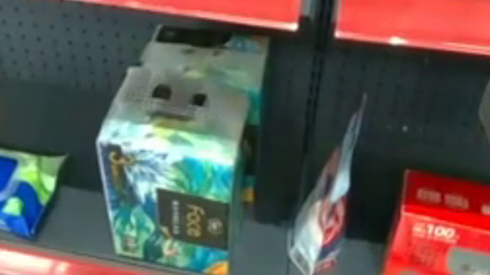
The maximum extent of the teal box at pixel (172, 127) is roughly 20.9 cm.
